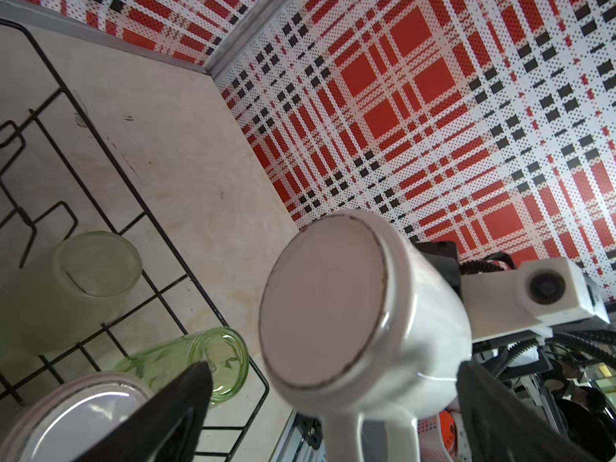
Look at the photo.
(1) Let me know whether the frosted pale cup at (78, 288) is farther from the camera than 20 in.
Solution: No
(2) How far does the camera sit from the point at (521, 112)?
Solution: About 20.6 in
(3) 12 in: is the point at (305, 150) farther than that from the camera?
Solution: Yes
(4) Depth to the point at (243, 279), please.
Solution: About 20.6 in
